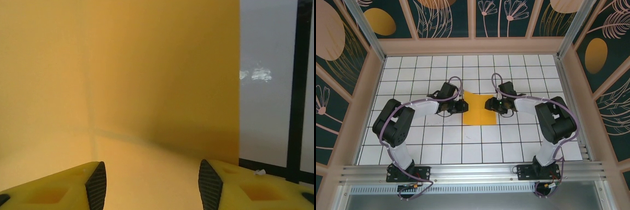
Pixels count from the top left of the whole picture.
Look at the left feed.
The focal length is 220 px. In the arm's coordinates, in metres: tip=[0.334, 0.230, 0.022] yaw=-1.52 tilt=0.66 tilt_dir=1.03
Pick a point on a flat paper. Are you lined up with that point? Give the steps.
Flat paper: pixel (154, 56)
Going straight down, the gripper lands at: (167, 161)
Offset right in the picture ~ -0.005 m
Offset up in the picture ~ 0.049 m
Picture right, in the arm's axes = (cos(yaw), sin(yaw)) = (cos(-1.52), sin(-1.52)) = (0.051, -0.999)
Picture up, in the arm's axes = (-sin(yaw), cos(yaw)) = (0.999, 0.051)
Move = offset right * picture right + offset up * picture up = -0.005 * (0.051, -0.999) + 0.049 * (0.999, 0.051) = (0.049, 0.007) m
Goal = tip + move = (0.334, 0.230) + (0.049, 0.007) = (0.383, 0.237) m
Distance to move = sqrt(0.049**2 + 0.007**2) = 0.049 m
Lined up (within 0.02 m)? 0.049 >= 0.02, so no
